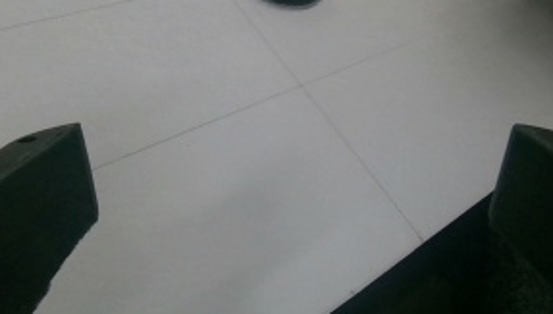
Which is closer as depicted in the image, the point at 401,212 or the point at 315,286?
the point at 315,286

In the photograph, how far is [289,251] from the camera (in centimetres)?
18.8

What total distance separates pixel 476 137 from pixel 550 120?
6.9 cm

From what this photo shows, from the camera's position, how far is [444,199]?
228 millimetres

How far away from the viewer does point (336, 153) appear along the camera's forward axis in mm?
224

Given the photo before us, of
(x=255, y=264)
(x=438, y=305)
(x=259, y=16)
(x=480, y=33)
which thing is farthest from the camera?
(x=480, y=33)

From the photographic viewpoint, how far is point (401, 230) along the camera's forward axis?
0.211m

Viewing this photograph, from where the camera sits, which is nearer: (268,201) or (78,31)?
(268,201)

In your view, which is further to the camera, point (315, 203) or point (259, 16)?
point (259, 16)

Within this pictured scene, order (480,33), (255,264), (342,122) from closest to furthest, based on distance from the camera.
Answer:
(255,264)
(342,122)
(480,33)

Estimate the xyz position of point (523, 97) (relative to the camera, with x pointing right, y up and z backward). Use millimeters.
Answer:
(169, 41, -293)

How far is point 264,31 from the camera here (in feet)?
0.843

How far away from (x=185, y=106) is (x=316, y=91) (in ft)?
0.251

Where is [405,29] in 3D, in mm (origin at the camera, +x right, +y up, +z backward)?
(89, 88, -296)

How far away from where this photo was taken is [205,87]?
22.3 cm

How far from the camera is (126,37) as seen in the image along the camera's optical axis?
22.6 centimetres

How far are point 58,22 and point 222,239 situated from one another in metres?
0.146

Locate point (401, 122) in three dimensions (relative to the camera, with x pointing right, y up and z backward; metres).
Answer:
(0.073, 0.020, -0.249)

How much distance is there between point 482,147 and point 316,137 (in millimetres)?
108

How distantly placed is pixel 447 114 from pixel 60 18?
23.0cm

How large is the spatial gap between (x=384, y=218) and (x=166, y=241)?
10.7cm

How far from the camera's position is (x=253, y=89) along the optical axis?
0.231 metres

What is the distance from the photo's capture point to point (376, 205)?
21.4 cm
